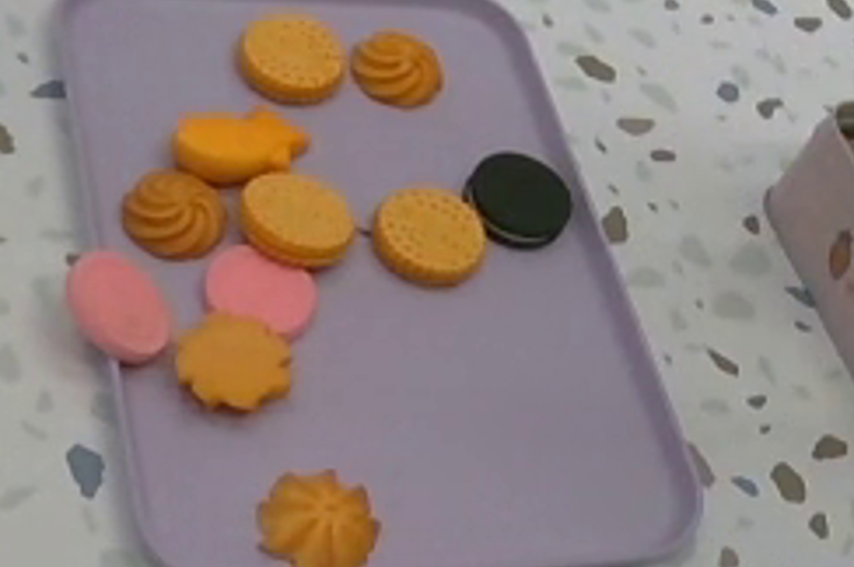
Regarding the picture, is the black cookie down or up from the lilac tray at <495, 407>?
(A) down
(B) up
(B) up
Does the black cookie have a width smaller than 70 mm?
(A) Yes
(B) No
(A) Yes
